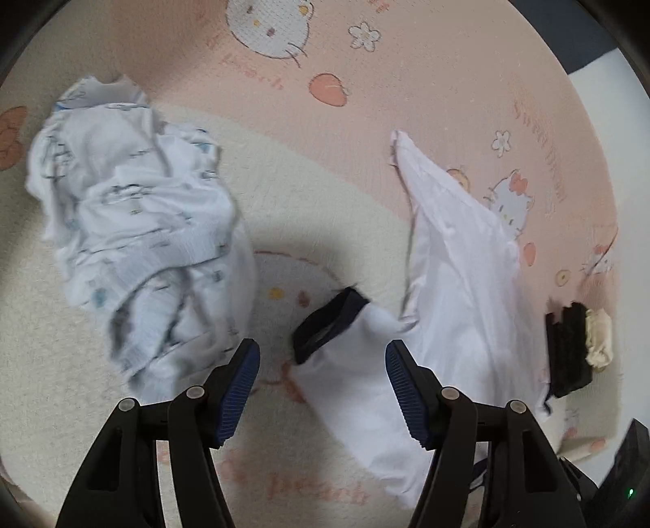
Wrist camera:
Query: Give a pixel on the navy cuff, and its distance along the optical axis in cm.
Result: <325, 320>, 19 centimeters
